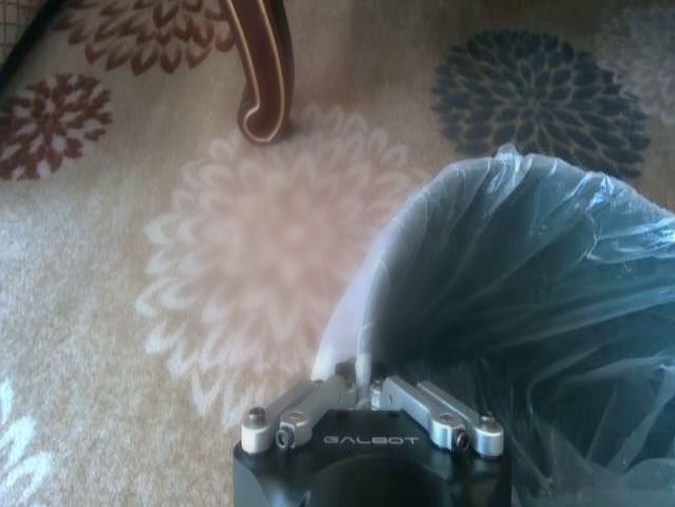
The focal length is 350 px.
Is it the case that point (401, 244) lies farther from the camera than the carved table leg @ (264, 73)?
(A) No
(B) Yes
(A) No
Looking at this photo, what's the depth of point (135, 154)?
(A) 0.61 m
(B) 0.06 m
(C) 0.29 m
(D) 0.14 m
(A) 0.61 m
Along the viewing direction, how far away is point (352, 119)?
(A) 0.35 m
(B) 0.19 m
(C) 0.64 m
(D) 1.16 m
(C) 0.64 m
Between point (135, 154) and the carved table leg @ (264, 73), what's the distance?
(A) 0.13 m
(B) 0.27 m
(B) 0.27 m
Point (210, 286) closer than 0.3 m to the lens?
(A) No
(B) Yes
(A) No
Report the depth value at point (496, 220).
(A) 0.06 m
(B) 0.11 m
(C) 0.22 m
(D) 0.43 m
(C) 0.22 m
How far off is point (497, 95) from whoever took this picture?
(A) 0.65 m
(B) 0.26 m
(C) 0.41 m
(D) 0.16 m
(A) 0.65 m
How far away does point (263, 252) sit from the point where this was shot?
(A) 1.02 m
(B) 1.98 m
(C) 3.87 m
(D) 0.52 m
(D) 0.52 m
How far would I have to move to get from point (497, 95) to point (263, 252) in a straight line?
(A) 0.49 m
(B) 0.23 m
(A) 0.49 m
